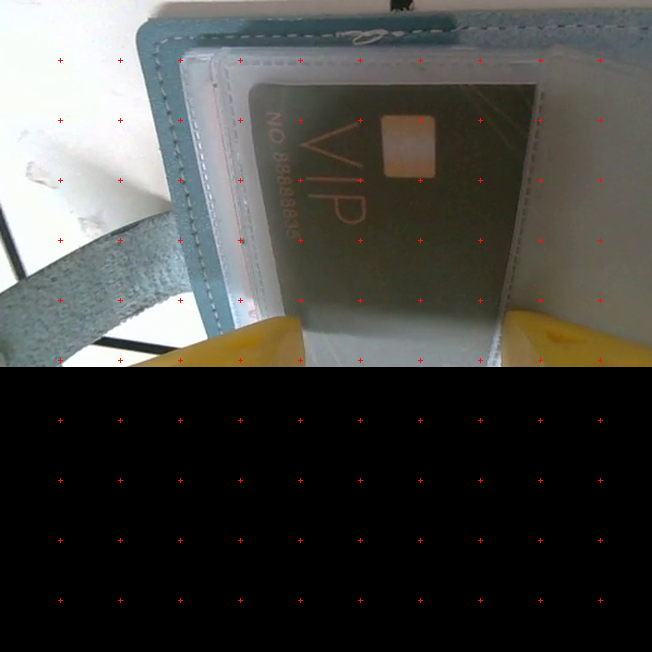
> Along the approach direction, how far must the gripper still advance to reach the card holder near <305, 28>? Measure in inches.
0.6
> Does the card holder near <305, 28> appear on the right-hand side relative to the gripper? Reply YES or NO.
NO
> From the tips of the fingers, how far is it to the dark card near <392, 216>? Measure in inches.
1.0
